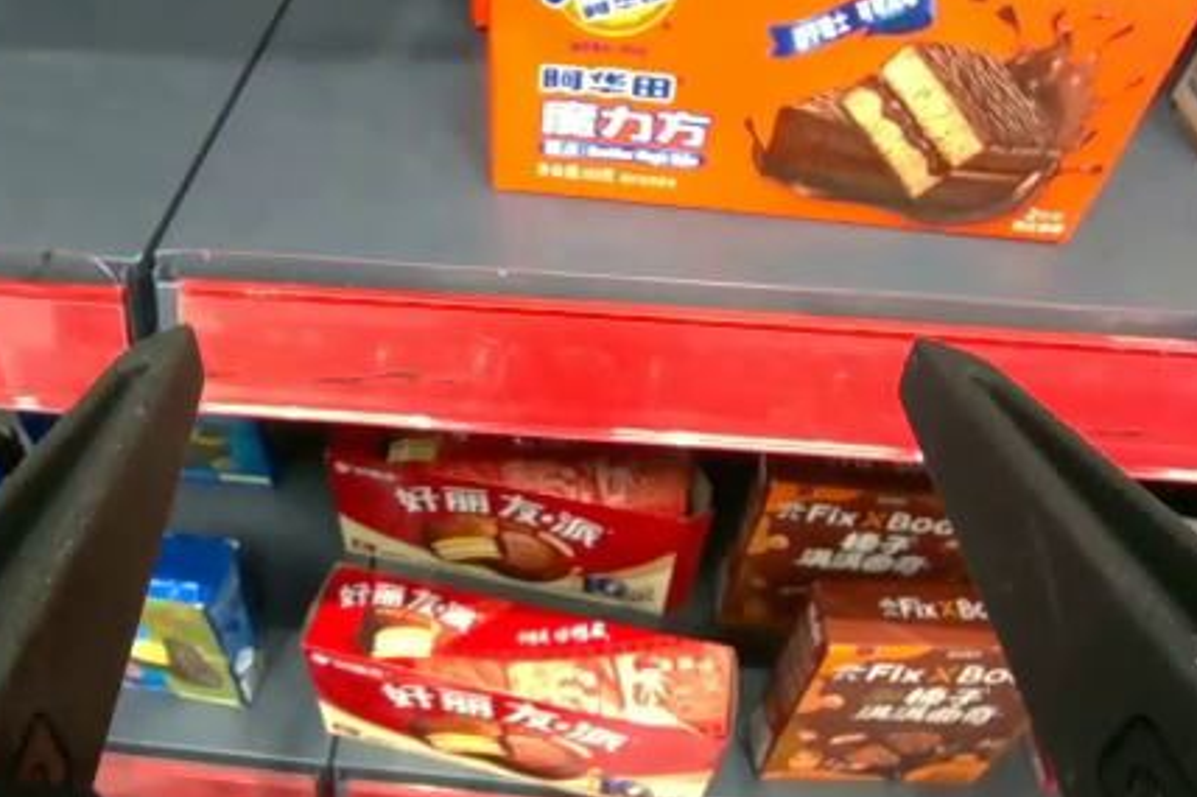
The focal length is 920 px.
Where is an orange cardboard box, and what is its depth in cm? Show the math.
Position in the image: (865, 40)
Endpoints: (488, 64), (1173, 64)
Size in pixels = 1173 − 488 = 685 px
Actual size ≈ 16.9 cm
Depth = focal length × actual size / size in pixels = 920 × 16.9 / 685 = 22.7 cm
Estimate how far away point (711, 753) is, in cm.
47.1
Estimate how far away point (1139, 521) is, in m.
0.087
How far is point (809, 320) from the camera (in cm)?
24.8
